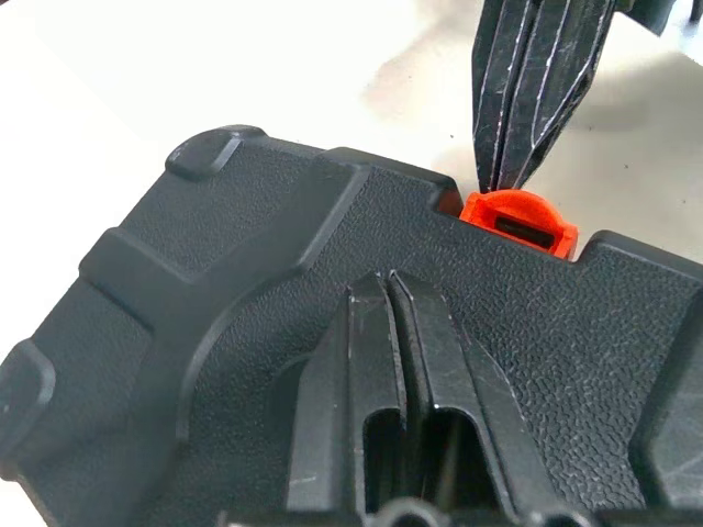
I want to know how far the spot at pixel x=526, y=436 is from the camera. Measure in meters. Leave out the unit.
0.058

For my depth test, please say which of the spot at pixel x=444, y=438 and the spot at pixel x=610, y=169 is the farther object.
spot at pixel x=610, y=169

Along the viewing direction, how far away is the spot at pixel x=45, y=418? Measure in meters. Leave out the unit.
0.127

